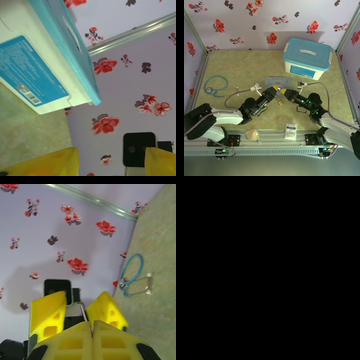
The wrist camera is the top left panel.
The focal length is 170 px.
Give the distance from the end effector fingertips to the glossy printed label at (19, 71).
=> 33.2 cm.
